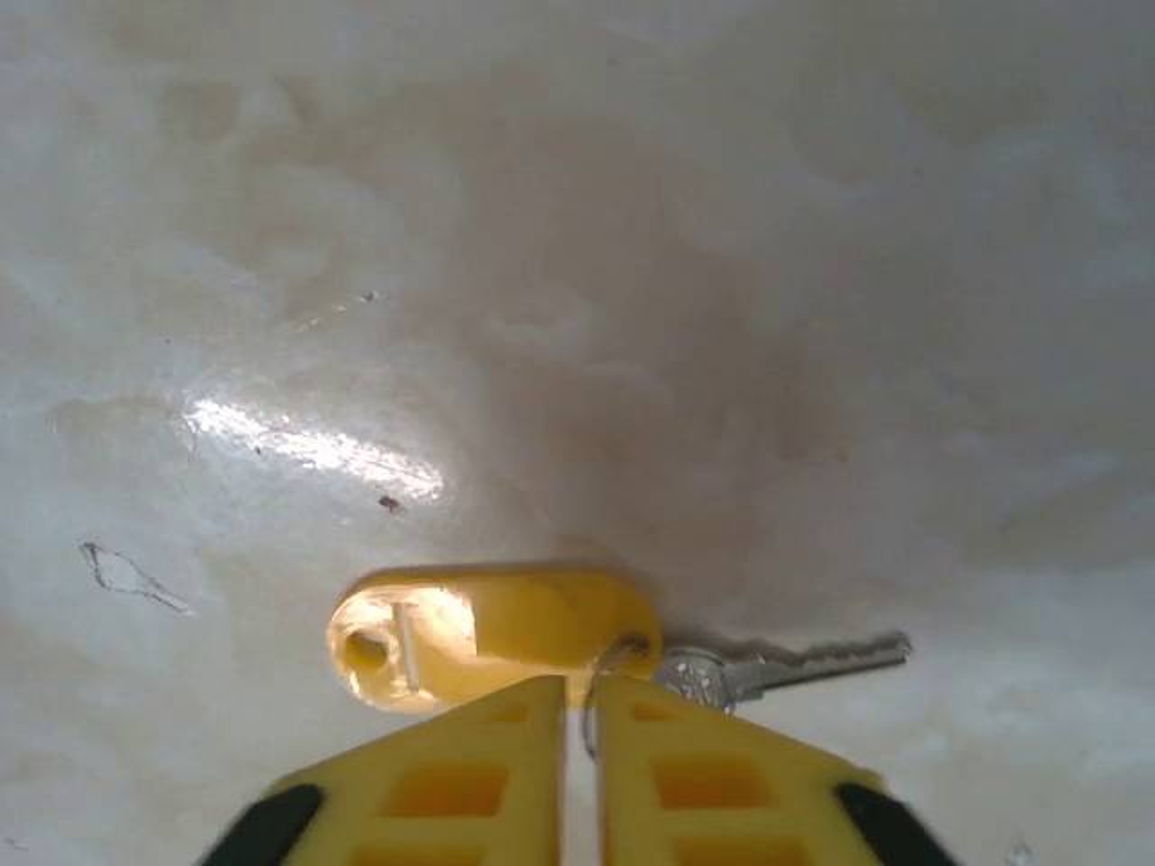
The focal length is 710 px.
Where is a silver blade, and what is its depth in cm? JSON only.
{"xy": [794, 668], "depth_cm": 10.6}
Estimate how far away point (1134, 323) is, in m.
0.084
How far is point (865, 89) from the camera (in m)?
0.075
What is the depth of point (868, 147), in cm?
7.7
